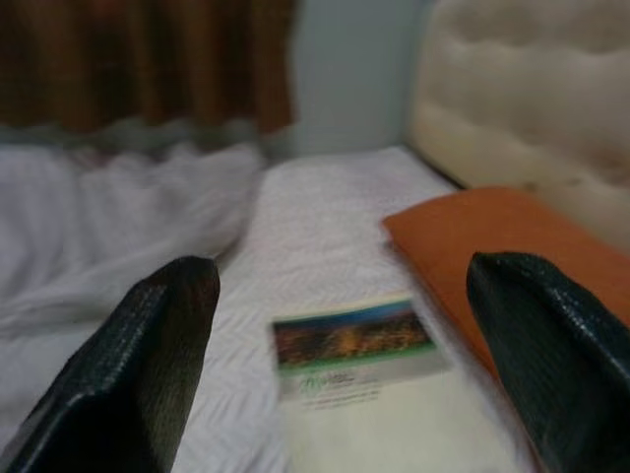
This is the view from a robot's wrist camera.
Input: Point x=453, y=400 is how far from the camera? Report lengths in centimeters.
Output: 41.5
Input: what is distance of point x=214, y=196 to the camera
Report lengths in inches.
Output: 31.0
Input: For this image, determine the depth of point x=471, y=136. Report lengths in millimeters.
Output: 812
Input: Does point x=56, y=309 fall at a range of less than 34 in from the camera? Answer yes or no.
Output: yes
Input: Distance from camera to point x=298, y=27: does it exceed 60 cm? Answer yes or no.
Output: yes
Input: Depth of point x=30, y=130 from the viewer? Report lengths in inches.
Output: 37.3
